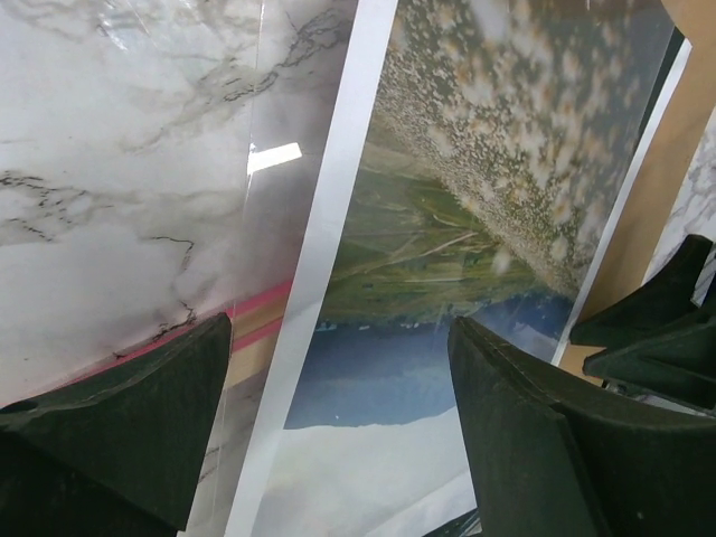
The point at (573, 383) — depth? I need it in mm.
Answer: 89 mm
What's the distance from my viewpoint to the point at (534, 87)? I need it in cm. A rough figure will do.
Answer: 22 cm
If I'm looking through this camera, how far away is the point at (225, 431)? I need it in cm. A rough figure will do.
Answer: 19 cm
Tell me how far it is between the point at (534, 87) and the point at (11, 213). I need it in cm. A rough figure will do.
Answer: 22 cm
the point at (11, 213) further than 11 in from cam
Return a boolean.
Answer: False
